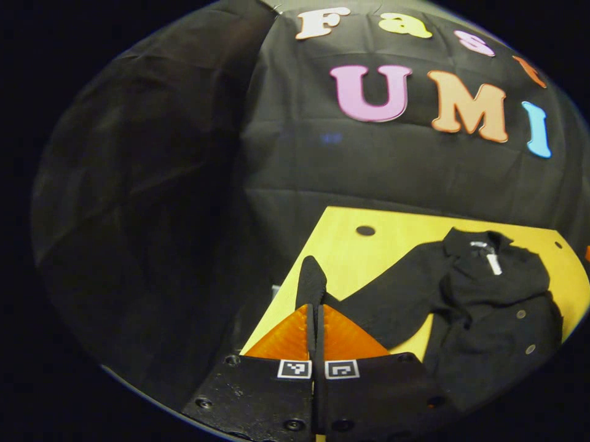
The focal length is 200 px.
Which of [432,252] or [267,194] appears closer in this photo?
[432,252]

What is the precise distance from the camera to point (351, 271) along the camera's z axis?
367 millimetres

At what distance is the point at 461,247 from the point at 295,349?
46.6cm

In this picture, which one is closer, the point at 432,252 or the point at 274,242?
the point at 432,252

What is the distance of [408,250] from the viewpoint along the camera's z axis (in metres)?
0.397

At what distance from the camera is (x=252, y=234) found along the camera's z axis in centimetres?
96.6

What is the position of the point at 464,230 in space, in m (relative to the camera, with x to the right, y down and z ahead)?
(0.517, 0.032, 0.428)

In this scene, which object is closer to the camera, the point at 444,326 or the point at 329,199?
the point at 444,326

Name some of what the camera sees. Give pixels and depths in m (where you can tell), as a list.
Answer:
- yellow table (356, 251): 0.422 m
- sleeve (382, 301): 0.281 m
- jacket (497, 306)

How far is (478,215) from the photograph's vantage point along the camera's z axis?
0.538 meters

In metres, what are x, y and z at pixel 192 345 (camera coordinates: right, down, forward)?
(-0.379, 0.486, 0.472)

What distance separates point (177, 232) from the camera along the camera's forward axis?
471 mm

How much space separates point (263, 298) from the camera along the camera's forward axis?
96.1cm

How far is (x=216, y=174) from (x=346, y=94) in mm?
582

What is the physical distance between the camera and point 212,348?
1.829 feet

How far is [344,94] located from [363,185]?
0.420 meters

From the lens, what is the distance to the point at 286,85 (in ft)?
2.057

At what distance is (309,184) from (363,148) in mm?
288
